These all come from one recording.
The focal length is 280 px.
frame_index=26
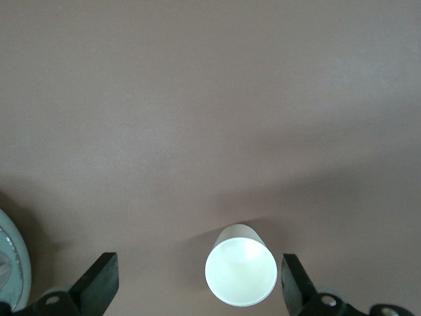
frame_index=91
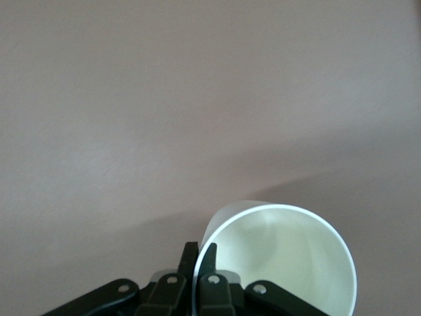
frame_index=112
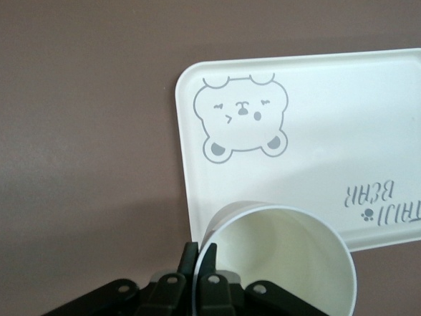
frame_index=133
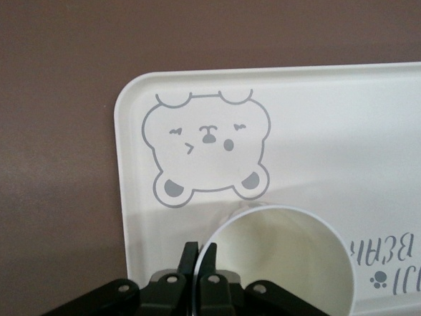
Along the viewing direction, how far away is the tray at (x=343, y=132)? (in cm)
Maybe 23.6 cm.
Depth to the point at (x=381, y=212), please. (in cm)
The depth is 23.7 cm.
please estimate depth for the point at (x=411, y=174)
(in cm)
Looks like 24.1 cm.
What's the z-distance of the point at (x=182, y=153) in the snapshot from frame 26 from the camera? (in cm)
It's roughly 37.3 cm from the lens.
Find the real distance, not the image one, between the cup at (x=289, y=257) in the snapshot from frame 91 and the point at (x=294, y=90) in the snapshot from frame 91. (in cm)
Roughly 17.7 cm.
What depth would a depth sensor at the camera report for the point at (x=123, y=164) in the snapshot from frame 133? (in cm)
It's about 21.4 cm away.
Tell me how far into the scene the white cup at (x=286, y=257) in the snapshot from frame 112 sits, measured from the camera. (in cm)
I'd say 19.5 cm.
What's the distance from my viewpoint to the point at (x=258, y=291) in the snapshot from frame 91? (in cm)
It's about 10.7 cm away.
